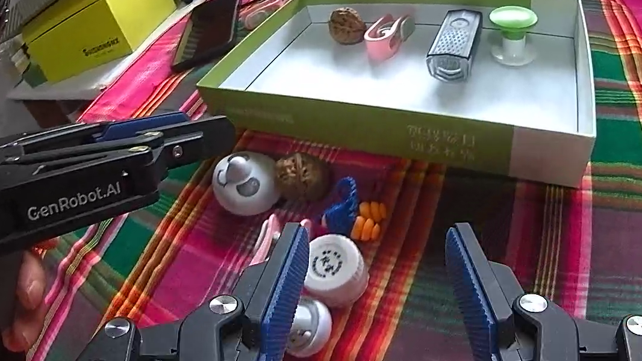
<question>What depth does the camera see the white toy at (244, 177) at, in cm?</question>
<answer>18.5 cm</answer>
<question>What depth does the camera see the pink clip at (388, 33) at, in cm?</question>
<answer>26.2 cm</answer>
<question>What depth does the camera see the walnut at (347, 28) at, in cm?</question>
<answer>27.9 cm</answer>
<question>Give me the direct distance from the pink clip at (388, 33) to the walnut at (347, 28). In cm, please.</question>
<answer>3.6 cm</answer>
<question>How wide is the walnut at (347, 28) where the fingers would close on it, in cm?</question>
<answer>2.9 cm</answer>
